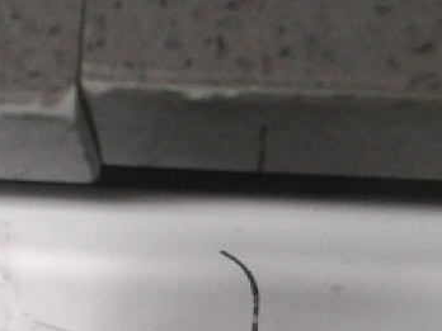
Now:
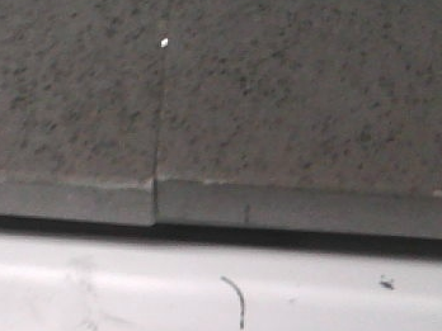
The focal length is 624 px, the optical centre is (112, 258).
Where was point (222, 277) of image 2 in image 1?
[223, 251]
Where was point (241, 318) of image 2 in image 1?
[254, 320]
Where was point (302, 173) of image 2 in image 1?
[411, 62]
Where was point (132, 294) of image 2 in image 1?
[77, 285]
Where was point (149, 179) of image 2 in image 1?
[69, 88]
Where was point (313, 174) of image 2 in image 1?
[435, 64]
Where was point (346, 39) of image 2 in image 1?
out of view
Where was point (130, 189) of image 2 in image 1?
[24, 115]
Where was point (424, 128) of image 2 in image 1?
out of view
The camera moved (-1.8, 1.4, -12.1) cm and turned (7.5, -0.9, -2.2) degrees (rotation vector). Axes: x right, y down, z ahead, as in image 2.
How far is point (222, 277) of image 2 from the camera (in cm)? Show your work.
Same point in image 1: (223, 251)
Lens distortion: small
Without the rotation = (223, 251) rotated by (-7.5, 0.9, 2.2) degrees = (233, 338)
Disparity in y = 338 - 277 = 61 px
Pixels from centre = 338 - 258 = 80 px
Depth = (focal length · move down - pixels from centre · move ahead) / disparity = (624 · 1.4 - 80 · (-12.1)) / 61 = (873.6 - (-968)) / 61 = 1841.6 / 61 = 30.2 cm
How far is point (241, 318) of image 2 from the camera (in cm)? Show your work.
Same point in image 1: (254, 320)
Lens distortion: small
Without the rotation = (254, 320) rotated by (-7.5, 0.9, 2.2) degrees = (264, 410)
Disparity in y = 410 - 318 = 92 px
Pixels from centre = 410 - 258 = 152 px
Depth = (focal length · move down - pixels from centre · move ahead) / disparity = (624 · 1.4 - 152 · (-12.1)) / 92 = (873.6 - (-1839.2)) / 92 = 2712.8 / 92 = 29.5 cm
